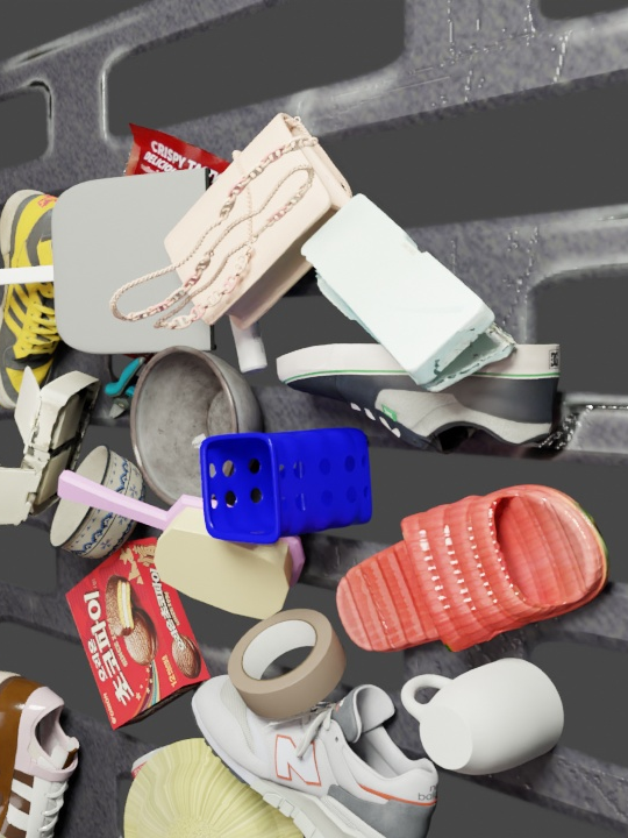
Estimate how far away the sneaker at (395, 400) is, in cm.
79.0
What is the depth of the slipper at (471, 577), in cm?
78.5
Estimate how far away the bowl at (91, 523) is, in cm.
107.5
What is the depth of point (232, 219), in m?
0.782
